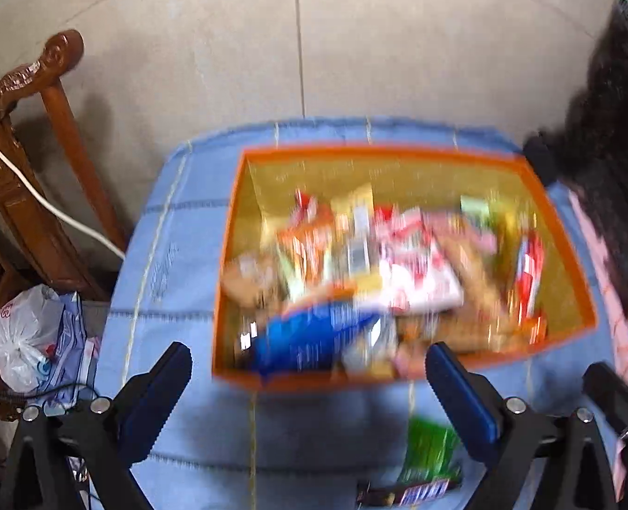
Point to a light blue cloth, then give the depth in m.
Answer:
[180, 246], 0.342 m

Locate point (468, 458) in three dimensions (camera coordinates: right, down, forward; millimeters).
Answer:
(158, 201, 201)

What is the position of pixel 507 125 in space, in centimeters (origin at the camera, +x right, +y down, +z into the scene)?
(34.3, -23.2, 38.5)

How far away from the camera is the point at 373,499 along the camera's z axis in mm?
188

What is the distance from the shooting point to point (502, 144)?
406mm

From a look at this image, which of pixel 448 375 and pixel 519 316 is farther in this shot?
pixel 519 316

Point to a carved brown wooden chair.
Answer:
(20, 189)

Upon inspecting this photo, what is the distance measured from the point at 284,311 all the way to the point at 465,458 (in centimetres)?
23.7

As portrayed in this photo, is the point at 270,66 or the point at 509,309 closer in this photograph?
the point at 509,309

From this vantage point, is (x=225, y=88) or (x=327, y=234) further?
(x=225, y=88)

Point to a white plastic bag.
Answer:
[26, 336]

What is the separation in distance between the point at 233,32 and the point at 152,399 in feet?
1.374

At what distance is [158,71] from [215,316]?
0.398 meters

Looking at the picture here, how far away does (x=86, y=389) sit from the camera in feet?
1.360

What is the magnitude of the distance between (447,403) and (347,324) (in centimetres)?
11.2

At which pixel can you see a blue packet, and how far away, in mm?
(311,336), 187 mm

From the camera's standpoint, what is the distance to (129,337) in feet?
0.905

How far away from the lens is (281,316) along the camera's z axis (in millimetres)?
199

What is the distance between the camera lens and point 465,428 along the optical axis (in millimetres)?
67

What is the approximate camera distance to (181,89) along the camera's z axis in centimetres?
36.2

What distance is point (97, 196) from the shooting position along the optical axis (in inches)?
12.98
